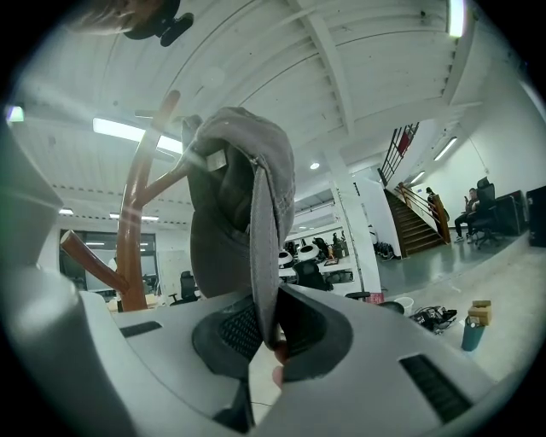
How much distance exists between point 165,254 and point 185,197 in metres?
2.263

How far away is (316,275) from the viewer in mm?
1176

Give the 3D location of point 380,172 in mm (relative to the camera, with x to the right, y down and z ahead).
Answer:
(5421, -2474, 5246)

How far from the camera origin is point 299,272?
1017 mm

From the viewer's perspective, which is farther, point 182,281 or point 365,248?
point 182,281

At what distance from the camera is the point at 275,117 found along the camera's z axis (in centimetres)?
139.3

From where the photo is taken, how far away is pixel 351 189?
1.525 meters

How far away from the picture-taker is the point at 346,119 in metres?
1.300

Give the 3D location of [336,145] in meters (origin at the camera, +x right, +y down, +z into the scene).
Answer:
(0.940, -1.155, 1.686)

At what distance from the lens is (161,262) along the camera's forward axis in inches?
125.47

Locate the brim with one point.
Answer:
(263, 257)

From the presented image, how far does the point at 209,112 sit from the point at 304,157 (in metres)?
1.547

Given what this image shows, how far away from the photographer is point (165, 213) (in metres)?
3.191

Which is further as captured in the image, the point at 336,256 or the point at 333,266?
the point at 336,256

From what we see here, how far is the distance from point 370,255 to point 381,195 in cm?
253.7

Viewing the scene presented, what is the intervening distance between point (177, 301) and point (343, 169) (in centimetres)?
417.1

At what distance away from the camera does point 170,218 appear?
3575mm

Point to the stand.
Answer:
(137, 231)

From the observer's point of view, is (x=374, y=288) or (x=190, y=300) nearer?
(x=374, y=288)
